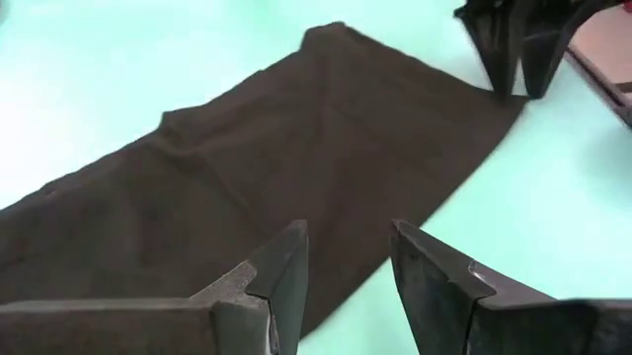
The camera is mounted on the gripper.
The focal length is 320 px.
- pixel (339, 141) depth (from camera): 280 mm.
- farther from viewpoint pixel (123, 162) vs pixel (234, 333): Pixel (123, 162).
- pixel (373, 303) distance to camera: 216 mm.
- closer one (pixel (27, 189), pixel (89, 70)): Pixel (27, 189).
